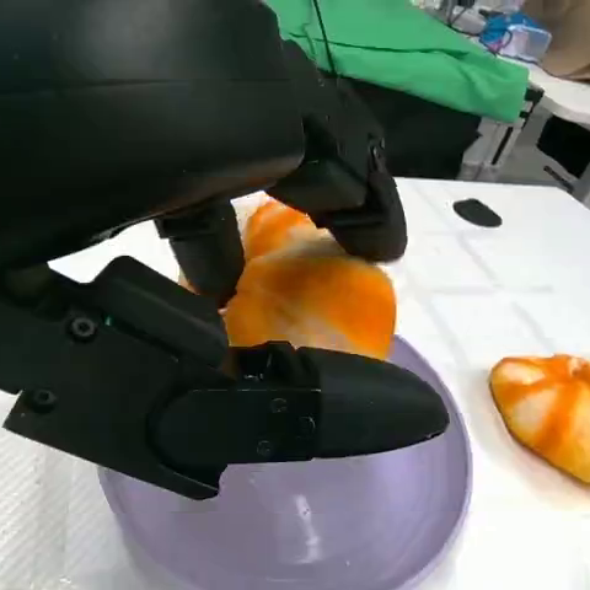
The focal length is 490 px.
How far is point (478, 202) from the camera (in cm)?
58.9
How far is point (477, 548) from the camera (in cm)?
24.9
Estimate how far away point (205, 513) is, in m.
0.232
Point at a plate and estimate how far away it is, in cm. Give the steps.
Pixel: (318, 530)
Opposite edges: (162, 570), (466, 433)
Size in the image = √((466 − 162)² + (570 − 433)²) = 333 px
Physical size ≈ 17.0 cm
Depth = focal length × physical size / size in the image = 490 × 17.0 / 333 = 25.0 cm
